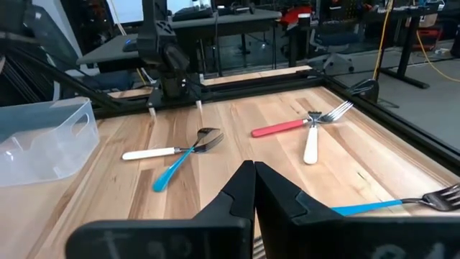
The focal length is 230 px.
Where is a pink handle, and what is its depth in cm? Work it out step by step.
Position in the image: (284, 126)
Opposite edges: (251, 134), (302, 122)
Apparent size = √((302 - 251)² + (134 - 122)²) = 52 px
Actual size ≈ 9.7 cm
Depth = focal length · actual size / apparent size = 230 · 9.7 / 52 = 42.9 cm
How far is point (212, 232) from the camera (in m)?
0.034
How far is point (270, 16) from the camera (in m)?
0.901
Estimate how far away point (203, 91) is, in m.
0.569
